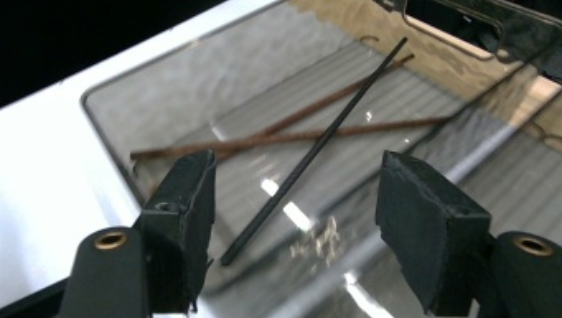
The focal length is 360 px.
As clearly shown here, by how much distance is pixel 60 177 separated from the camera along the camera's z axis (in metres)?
0.269

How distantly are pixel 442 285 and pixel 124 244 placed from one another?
0.208 ft

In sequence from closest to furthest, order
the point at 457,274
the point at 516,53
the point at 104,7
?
the point at 457,274 → the point at 516,53 → the point at 104,7

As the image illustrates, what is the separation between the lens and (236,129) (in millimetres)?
285

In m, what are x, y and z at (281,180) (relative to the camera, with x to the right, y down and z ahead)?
(0.000, 0.015, 0.253)

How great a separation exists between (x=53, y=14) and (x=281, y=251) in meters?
0.463

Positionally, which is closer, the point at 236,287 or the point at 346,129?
the point at 236,287

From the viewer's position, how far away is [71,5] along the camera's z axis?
445 millimetres

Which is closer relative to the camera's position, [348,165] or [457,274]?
[457,274]

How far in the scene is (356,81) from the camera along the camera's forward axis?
0.312 meters

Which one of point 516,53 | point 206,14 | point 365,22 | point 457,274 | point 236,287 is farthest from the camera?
point 206,14

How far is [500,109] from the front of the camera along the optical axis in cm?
23.0

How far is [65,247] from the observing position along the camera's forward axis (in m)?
0.232

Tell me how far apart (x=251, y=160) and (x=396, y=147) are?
10.6 centimetres

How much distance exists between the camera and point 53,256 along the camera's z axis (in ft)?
0.751

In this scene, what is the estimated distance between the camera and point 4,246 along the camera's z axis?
23.5cm

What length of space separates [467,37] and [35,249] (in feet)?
4.954

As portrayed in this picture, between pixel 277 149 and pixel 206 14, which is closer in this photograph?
pixel 277 149

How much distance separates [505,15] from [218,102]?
211 mm

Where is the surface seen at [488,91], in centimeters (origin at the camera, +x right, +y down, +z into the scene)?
(10.7, -3.5, 18.9)

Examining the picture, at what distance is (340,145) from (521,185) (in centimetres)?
11.9

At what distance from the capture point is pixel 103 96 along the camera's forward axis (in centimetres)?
21.8

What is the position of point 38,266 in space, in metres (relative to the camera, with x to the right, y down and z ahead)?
(-0.158, 0.070, 0.225)
